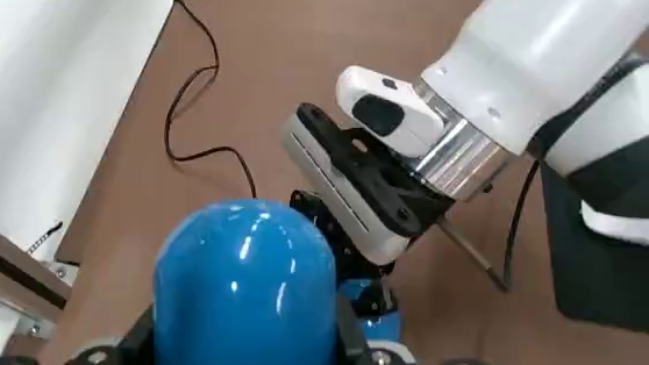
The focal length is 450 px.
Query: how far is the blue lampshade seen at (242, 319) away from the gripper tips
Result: About 5.2 cm
